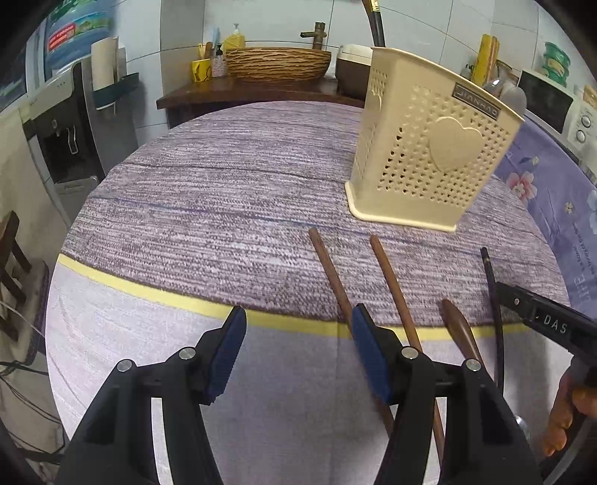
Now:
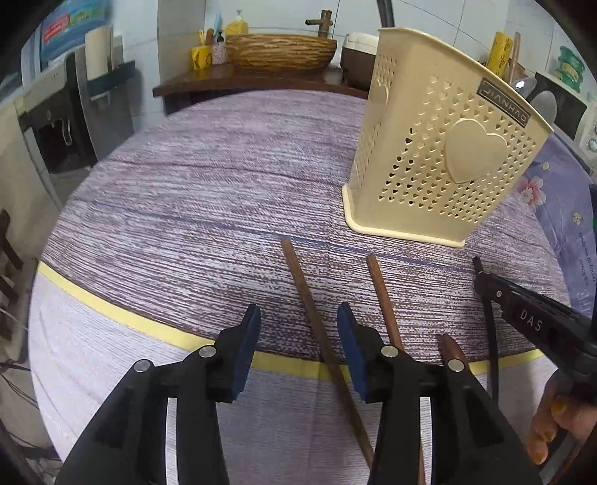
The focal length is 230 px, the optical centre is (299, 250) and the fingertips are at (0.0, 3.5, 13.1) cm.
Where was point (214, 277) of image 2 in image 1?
[240, 256]
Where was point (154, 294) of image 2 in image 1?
[184, 273]
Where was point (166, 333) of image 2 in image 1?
[197, 305]
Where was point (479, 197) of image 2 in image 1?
[463, 184]
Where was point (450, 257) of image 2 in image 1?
[443, 240]
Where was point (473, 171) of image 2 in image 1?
[455, 160]
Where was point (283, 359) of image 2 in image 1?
[304, 321]
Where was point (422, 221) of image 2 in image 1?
[416, 208]
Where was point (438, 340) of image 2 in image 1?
[439, 306]
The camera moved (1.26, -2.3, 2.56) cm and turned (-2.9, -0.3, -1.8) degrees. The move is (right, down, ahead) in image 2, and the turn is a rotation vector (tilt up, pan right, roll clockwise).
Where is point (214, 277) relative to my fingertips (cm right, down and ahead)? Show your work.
In image 1: (240, 256)
Lens distortion: small
Corrected for the turn = (240, 256) rotated by (2.9, 0.3, 1.8) degrees = (241, 243)
Disparity in y = 243 - 277 = -34 px
Pixels from centre = 243 - 250 = -7 px
Depth = (focal length * move down - pixels from centre * move ahead) / disparity = (230 * (-2.3) - (-7) * 2.56) / (-34) = (-529 - (-17.92)) / (-34) = -511.08 / (-34) = 15.0 cm
Right of the camera ≈ -5.8 cm
Down from the camera ≈ 1.8 cm
Offset = (right, down, depth) - fingertips = (-5.8, 1.8, 15.0) - (0.0, 3.5, 13.1) = (-5.8, -1.7, 1.9) cm
Between the fingers? no
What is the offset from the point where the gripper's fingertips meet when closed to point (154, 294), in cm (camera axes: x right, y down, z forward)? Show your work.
In image 1: (184, 273)
Lens distortion: too large to triangulate
Depth by eye ≈ 13.0 cm
Right of the camera ≈ -9.8 cm
Down from the camera ≈ 3.0 cm
Offset = (right, down, depth) - fingertips = (-9.8, 3.0, 13.0) - (0.0, 3.5, 13.1) = (-9.8, -0.5, -0.1) cm
Between the fingers? no
